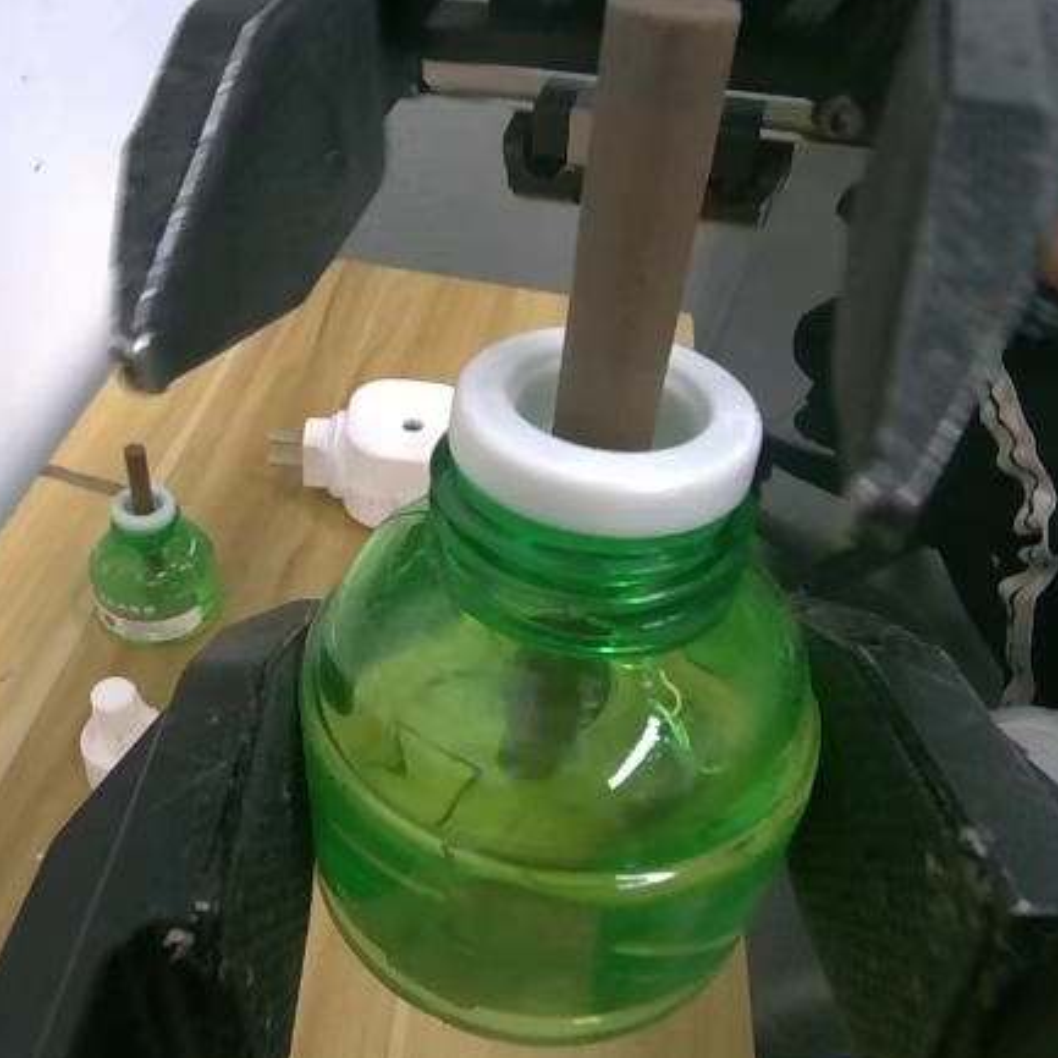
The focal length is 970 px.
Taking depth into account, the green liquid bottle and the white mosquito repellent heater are 29.9 cm apart.
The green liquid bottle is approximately 3.9 cm in width.
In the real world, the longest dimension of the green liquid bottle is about 5.7 cm.
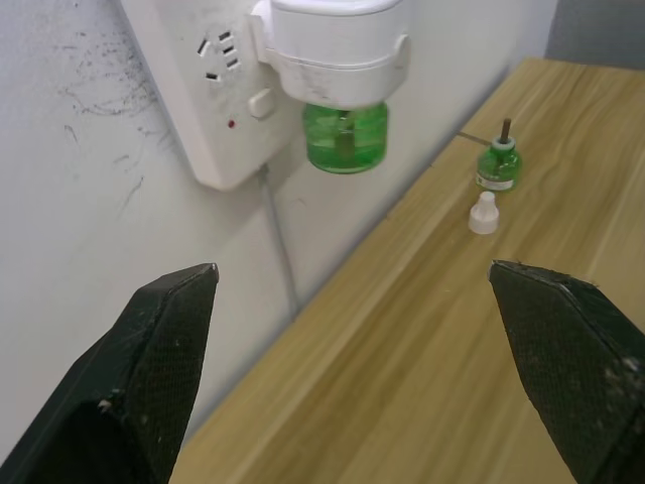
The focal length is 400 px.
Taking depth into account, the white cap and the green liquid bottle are 24.4 cm apart.
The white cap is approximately 2.7 cm in width.
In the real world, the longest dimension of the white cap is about 4.2 cm.
